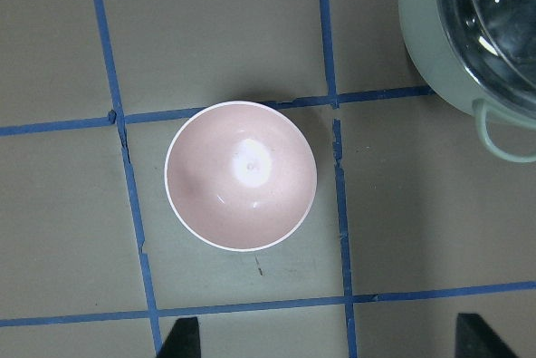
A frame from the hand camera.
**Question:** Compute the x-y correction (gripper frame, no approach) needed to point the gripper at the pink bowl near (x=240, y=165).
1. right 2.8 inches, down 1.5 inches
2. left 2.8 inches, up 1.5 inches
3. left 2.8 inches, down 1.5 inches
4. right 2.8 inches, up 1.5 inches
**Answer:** 2

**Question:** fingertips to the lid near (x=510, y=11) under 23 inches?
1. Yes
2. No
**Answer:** 1

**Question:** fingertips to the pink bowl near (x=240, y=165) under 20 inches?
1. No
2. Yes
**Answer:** 2

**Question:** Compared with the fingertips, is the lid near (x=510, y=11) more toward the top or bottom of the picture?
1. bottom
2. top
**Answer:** 2

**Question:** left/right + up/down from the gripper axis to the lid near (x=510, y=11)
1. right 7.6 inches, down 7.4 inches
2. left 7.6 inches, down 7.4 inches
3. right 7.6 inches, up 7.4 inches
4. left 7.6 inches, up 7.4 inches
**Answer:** 3

